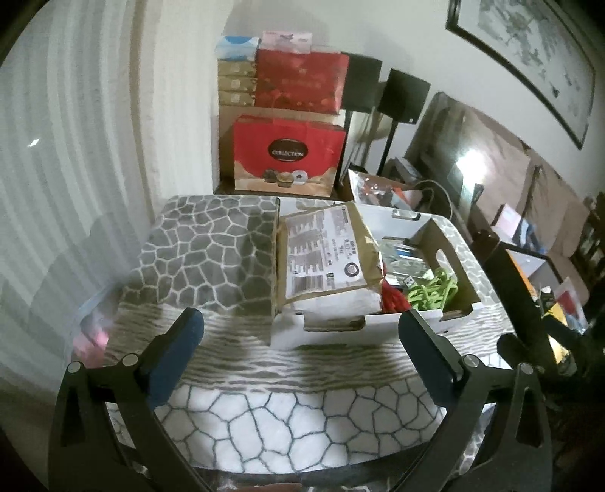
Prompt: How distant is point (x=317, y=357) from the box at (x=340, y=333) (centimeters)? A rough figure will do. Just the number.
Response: 5

